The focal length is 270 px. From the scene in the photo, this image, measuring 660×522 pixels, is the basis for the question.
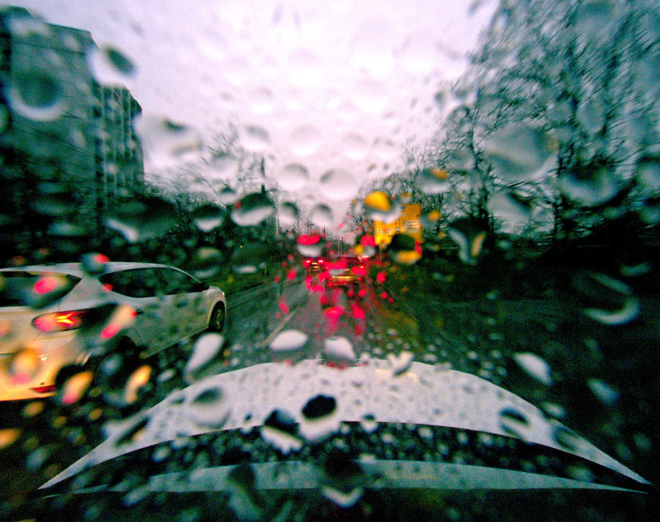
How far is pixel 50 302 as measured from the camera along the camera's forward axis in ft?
8.27

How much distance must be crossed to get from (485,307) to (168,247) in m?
50.1

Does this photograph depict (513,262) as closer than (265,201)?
No

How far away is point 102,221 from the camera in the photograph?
171 feet

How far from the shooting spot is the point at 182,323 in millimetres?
4390

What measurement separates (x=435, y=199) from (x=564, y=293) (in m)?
12.3

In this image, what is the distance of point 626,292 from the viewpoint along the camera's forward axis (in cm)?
799

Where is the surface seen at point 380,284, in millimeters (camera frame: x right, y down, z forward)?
(2137, 970, 11418)

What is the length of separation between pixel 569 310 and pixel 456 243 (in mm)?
13959

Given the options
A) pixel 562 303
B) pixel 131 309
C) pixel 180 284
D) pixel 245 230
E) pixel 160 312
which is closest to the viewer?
pixel 131 309

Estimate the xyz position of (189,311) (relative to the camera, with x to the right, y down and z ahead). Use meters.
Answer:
(-2.32, 0.82, 4.58)

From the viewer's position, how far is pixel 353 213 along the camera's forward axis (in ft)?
68.4

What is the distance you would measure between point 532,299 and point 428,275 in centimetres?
817

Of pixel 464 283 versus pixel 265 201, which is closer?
pixel 464 283

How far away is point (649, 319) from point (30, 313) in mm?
9049

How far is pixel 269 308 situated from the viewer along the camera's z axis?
26.8ft

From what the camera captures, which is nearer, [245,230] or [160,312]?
[160,312]

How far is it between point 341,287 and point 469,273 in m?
8.52

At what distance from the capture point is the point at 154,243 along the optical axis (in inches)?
1455

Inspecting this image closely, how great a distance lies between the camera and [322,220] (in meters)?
20.9

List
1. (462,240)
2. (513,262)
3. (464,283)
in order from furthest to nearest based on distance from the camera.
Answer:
(513,262) → (462,240) → (464,283)

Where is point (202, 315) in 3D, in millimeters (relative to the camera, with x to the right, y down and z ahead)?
(-2207, 916, 4780)

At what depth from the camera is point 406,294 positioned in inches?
405
